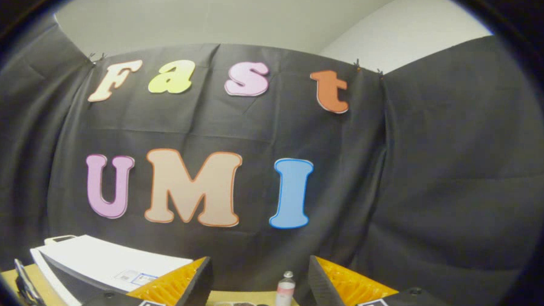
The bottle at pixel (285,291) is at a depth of 48.3 cm.
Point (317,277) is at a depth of 10.3 cm.
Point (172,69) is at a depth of 75.0 cm.
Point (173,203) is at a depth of 62.4 cm.
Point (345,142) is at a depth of 80.0 cm.
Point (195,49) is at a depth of 78.7 cm.
